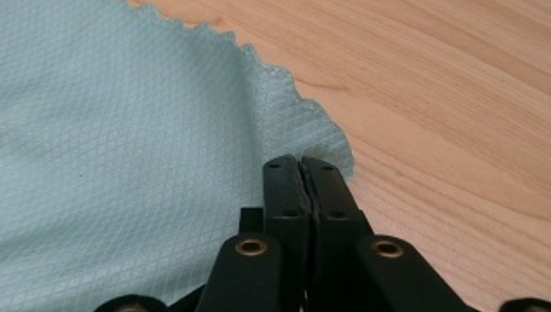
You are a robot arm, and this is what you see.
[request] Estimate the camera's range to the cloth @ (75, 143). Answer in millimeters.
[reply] 107 mm
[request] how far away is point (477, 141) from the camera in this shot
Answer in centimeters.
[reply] 15.6 cm
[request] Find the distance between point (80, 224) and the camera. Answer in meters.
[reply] 0.094 m
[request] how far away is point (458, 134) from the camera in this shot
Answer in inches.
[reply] 6.2 in
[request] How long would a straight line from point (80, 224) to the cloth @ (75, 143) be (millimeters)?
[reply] 26 mm
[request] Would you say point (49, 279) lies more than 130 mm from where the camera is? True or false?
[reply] False
